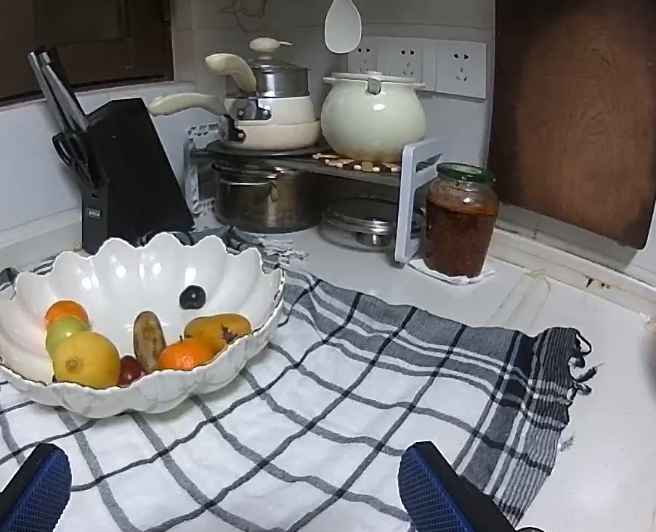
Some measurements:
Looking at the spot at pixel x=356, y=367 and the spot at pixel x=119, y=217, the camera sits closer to the spot at pixel x=356, y=367.
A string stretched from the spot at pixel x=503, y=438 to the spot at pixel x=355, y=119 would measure 18.1 inches.
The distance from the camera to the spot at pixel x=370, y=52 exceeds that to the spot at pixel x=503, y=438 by 15.7 inches.
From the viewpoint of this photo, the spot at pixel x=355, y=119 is 24.4 inches away.
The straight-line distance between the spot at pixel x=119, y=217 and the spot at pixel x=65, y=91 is 8.0 inches.
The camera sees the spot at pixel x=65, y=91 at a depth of 18.7 inches.
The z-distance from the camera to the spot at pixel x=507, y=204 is 25.7 inches.
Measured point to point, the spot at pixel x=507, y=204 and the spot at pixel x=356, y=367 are 15.8 inches apart.
